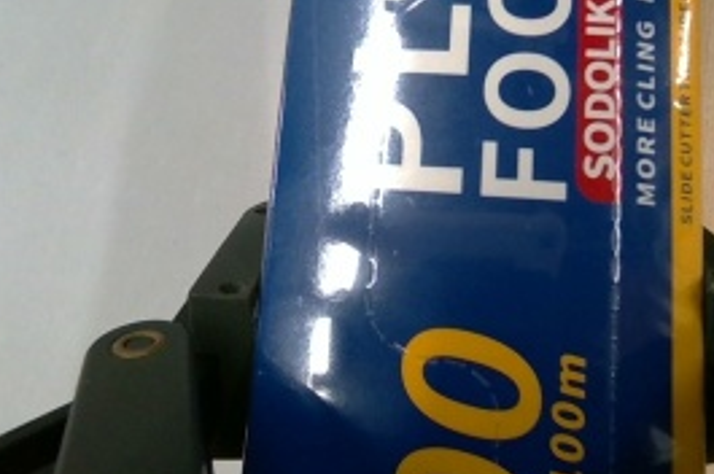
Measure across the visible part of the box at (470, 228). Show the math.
Actual span ~ 5.5 cm
Endpoints: (270, 228), (701, 228)
Span in the image = 701 - 270 = 431 px
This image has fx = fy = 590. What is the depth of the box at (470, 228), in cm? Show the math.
Depth = focal length * actual span / span in the image = 590 * 5.5 / 431 = 7.5 cm
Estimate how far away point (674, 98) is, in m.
0.076
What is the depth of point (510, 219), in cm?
7.4
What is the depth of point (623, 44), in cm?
7.8
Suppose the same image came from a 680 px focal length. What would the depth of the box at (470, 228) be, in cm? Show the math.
Depth = focal length * actual span / span in the image = 680 * 5.5 / 431 = 8.7 cm
